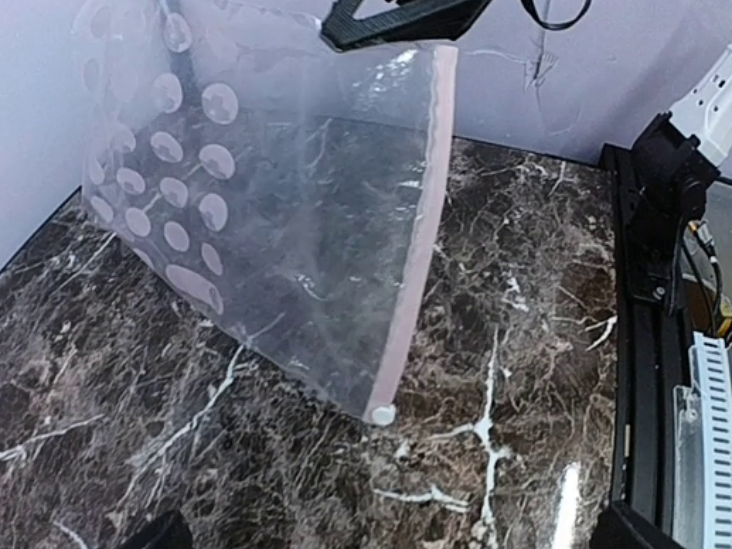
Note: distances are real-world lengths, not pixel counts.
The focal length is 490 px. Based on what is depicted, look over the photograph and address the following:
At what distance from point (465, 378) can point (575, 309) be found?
0.459ft

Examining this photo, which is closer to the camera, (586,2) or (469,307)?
(469,307)

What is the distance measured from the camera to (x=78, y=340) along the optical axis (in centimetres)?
43.1

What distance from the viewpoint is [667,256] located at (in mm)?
460

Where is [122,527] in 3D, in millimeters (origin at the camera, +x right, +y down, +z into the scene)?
(-190, 193, 308)

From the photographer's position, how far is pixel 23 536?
0.291m

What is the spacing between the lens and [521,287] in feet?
1.514

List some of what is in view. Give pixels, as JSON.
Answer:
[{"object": "bag", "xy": [269, 212]}]

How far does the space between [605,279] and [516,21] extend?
14.52 inches

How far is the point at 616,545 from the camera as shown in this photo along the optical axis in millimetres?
77

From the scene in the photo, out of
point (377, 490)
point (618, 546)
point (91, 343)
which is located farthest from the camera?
point (91, 343)

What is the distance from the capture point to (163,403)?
0.384 metres

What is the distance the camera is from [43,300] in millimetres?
468

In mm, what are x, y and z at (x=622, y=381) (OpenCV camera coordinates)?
(227, 94, 383)

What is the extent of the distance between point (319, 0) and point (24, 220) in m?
0.523

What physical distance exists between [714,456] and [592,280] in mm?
218

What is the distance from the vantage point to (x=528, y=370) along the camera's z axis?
1.305 ft

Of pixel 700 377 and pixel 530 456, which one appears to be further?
pixel 700 377
